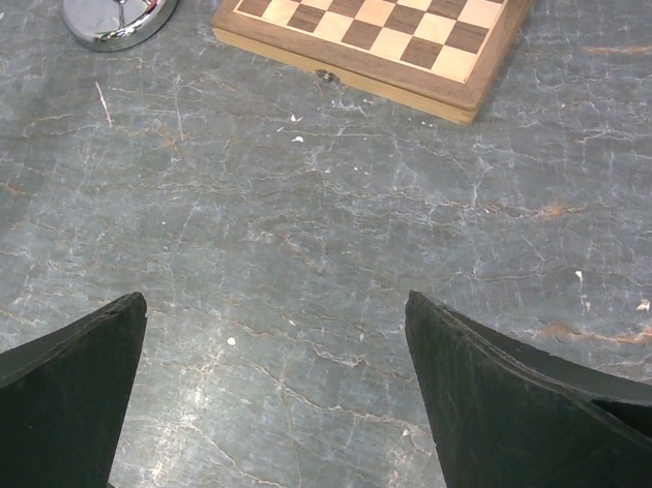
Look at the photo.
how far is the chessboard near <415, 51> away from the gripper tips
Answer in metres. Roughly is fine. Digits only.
0.36

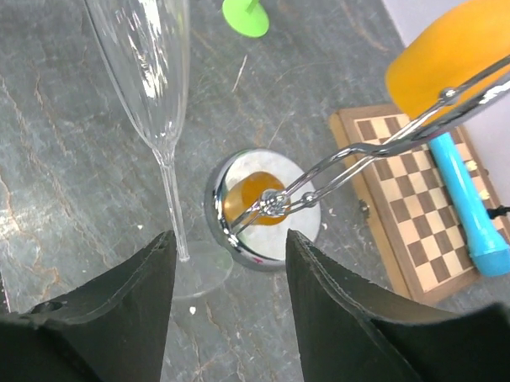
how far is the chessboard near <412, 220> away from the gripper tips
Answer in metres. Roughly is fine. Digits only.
0.43

